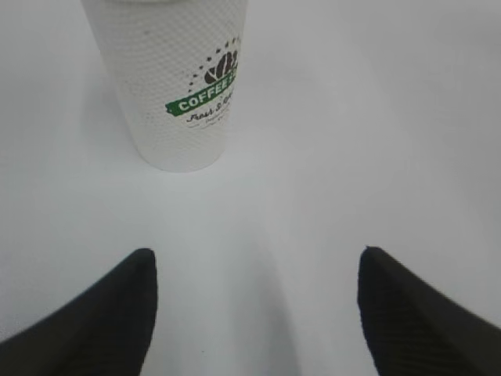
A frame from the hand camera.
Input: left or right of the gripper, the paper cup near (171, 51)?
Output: left
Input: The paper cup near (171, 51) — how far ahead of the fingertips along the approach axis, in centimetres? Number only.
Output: 6.6
